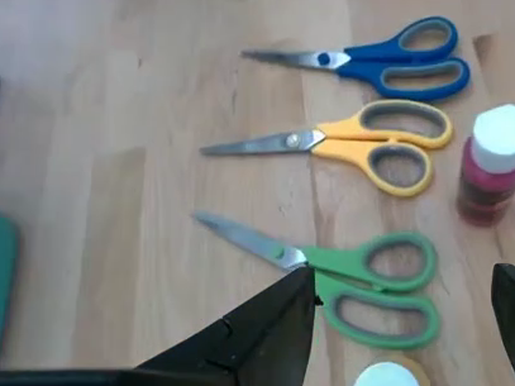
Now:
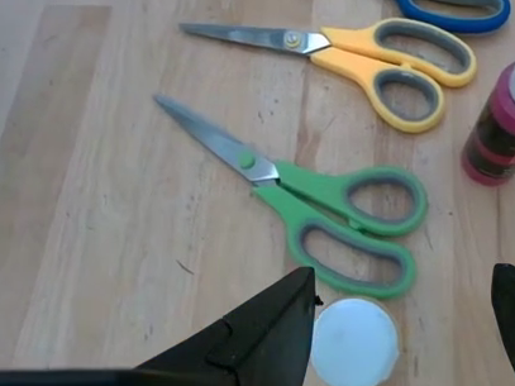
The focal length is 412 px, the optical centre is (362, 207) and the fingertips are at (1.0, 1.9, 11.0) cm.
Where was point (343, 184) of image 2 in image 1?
[361, 255]
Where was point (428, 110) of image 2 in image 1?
[419, 174]
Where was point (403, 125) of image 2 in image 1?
[400, 192]
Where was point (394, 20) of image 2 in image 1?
[374, 104]
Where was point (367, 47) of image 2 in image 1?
[357, 132]
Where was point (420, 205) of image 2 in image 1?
[430, 258]
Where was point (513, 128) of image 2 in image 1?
[484, 186]
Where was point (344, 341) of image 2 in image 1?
out of view
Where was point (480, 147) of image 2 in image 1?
[466, 200]
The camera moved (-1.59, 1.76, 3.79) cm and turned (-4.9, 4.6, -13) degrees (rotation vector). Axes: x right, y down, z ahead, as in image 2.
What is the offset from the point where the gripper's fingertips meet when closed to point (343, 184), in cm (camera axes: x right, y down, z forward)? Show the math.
Match in image 1: (361, 255)
Lens distortion: small
With the camera's turn undone = (361, 255) rotated by (4.9, -4.6, 13) degrees = (321, 215)
Shift in y = 215 - 184 = 31 px
Pixels from centre = 215 - 207 = 8 px
Depth = (focal length * move down - pixels from centre * move ahead) / shift = (412 * 1.76 - 8 * 3.79) / 31 = (725.12 - 30.32) / 31 = 694.8 / 31 = 22.4 cm
Right of the camera = (x - centre x) * depth / focal length = (343 - 362) * 22.4 / 412 = -1.0 cm
Down from the camera = (y - centre y) * depth / focal length = (184 - 207) * 22.4 / 412 = -1.3 cm
Offset = (right, down, depth) - fingertips = (-1.0, -1.3, 22.4) - (1.0, 1.9, 11.0) = (-2.0, -3.2, 11.4) cm
Would closing now pinch that exact spot? no
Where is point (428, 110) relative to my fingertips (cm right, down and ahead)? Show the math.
Match in image 1: (419, 174)
Lens distortion: small
With the camera's turn undone = (419, 174) rotated by (4.9, -4.6, 13) degrees = (396, 149)
Shift in y = 149 - 110 = 39 px
Pixels from centre = 149 - 207 = -58 px
Depth = (focal length * move down - pixels from centre * move ahead) / shift = (412 * 1.76 - (-58) * 3.79) / 39 = (725.12 - (-219.82)) / 39 = 944.94 / 39 = 24.2 cm
Right of the camera = (x - centre x) * depth / focal length = (428 - 362) * 24.2 / 412 = 3.9 cm
Down from the camera = (y - centre y) * depth / focal length = (110 - 207) * 24.2 / 412 = -5.7 cm
Offset = (right, down, depth) - fingertips = (3.9, -5.7, 24.2) - (1.0, 1.9, 11.0) = (2.9, -7.6, 13.2) cm
Would closing now pinch that exact spot? no
